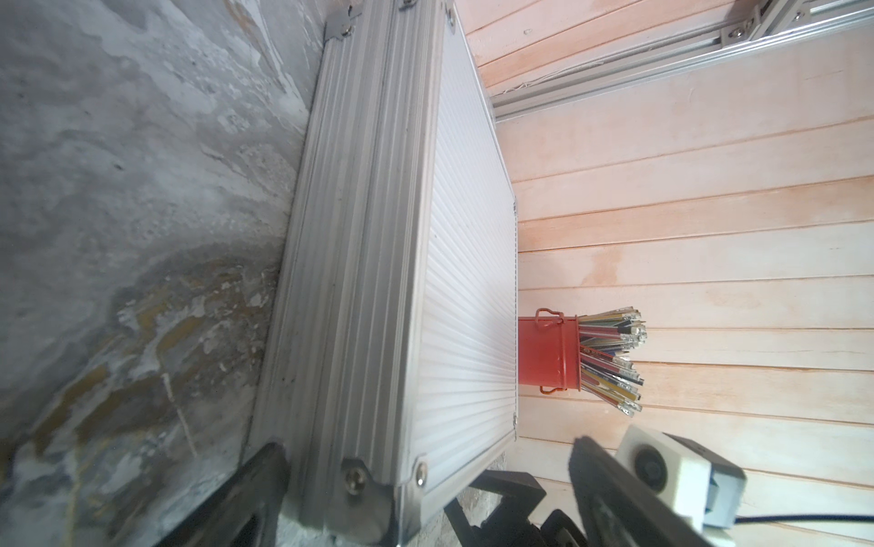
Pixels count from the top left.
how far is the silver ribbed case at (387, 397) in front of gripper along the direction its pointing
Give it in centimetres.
Around 0.5cm.

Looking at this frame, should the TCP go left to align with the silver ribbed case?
Yes.

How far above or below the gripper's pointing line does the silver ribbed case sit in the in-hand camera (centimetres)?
1.7cm up.

